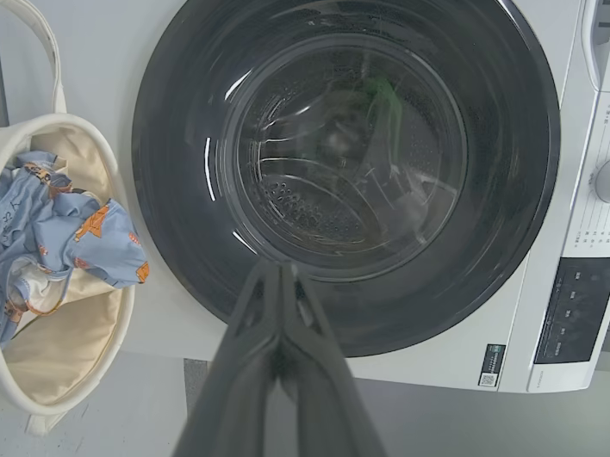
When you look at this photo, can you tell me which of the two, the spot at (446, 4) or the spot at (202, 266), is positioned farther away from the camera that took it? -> Farther: the spot at (202, 266)
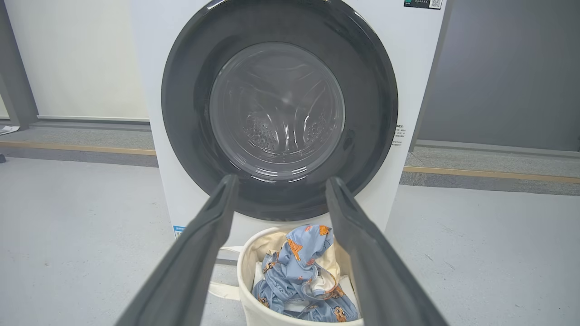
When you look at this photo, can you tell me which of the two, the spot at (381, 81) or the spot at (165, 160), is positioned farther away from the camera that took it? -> Farther: the spot at (165, 160)
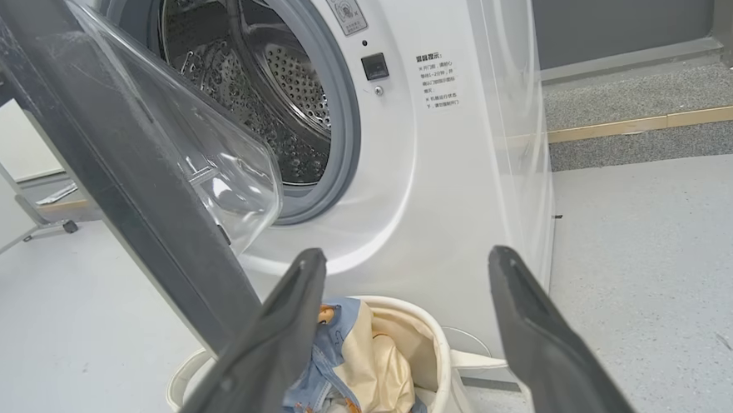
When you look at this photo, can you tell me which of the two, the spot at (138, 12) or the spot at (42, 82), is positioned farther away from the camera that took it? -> Farther: the spot at (138, 12)
